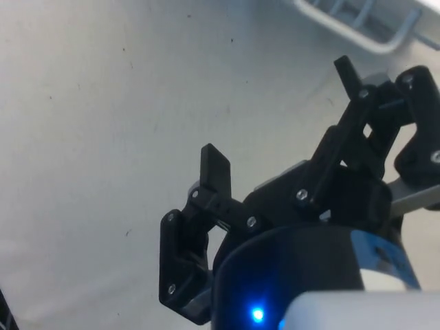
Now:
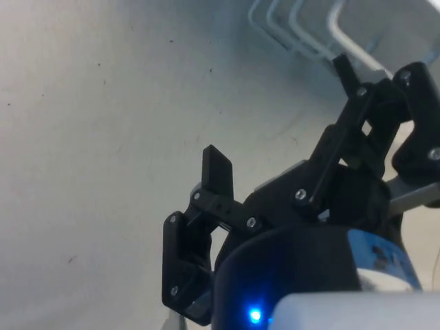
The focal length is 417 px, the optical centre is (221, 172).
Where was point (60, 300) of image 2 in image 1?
[120, 268]
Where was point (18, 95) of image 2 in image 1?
[57, 86]
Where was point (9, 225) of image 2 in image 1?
[67, 205]
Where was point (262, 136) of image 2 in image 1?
[292, 102]
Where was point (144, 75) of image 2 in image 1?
[168, 54]
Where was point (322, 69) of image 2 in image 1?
[351, 24]
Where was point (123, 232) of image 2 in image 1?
[167, 205]
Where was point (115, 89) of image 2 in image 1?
[142, 70]
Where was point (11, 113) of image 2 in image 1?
[53, 104]
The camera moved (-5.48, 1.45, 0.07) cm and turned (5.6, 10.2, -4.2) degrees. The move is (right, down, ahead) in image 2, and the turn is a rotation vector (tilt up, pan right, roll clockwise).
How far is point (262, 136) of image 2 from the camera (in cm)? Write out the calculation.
Match in image 1: (292, 102)
Lens distortion: small
With the camera's turn undone = (292, 102) rotated by (-5.6, -10.2, 4.2) degrees = (220, 147)
Disparity in x = 220 - 262 = -42 px
Pixels from centre = 220 - 221 = -1 px
Depth = (focal length * move right - pixels from centre * move ahead) / disparity = (417 * (-5.48) - (-1) * 0.07) / (-42) = (-2285.16 - (-0.07)) / (-42) = -2285.09 / (-42) = 54.4 cm
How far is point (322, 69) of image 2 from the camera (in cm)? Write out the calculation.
Match in image 1: (351, 24)
Lens distortion: small
With the camera's turn undone = (351, 24) rotated by (-5.6, -10.2, 4.2) degrees = (279, 80)
Disparity in x = 279 - 322 = -43 px
Pixels from centre = 279 - 221 = 58 px
Depth = (focal length * move right - pixels from centre * move ahead) / disparity = (417 * (-5.48) - 58 * 0.07) / (-43) = (-2285.16 - 4.06) / (-43) = -2289.22 / (-43) = 53.2 cm
